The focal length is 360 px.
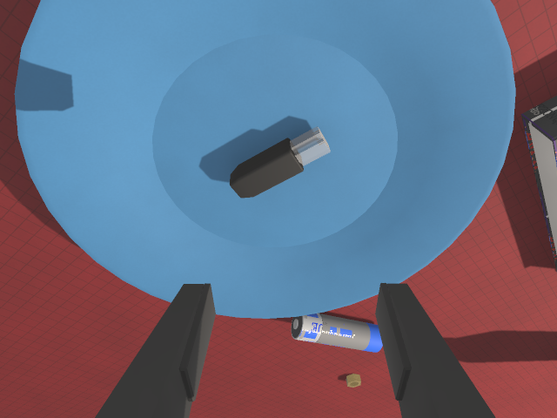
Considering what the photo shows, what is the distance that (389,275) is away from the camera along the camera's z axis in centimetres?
21.8

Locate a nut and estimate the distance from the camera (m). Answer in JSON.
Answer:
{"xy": [353, 380], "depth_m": 0.338}

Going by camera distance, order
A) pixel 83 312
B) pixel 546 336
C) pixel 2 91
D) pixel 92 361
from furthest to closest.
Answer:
pixel 546 336 > pixel 92 361 > pixel 83 312 > pixel 2 91

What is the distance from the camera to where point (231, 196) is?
0.641 feet

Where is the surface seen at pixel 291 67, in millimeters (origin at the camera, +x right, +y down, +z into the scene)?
(6, -60, 153)

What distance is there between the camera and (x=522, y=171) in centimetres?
19.8

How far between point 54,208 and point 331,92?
135mm

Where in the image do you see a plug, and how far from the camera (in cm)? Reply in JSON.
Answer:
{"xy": [278, 164], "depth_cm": 16.7}

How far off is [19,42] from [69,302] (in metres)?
0.169

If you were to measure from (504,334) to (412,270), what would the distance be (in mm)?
176

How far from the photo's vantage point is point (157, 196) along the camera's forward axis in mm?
191

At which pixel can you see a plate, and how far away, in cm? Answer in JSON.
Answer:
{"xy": [239, 87], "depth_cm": 15.8}

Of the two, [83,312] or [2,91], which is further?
[83,312]

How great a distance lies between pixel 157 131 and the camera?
0.170 meters

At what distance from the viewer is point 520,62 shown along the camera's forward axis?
0.159 meters

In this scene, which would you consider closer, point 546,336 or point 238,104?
point 238,104

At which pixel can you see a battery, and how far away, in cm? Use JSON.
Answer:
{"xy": [337, 332], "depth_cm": 26.3}

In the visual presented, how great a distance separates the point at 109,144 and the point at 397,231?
0.509ft

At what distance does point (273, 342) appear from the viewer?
0.299 m

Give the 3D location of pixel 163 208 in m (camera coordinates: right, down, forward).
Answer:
(-0.061, 0.000, 0.196)

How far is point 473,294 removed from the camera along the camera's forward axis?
272mm
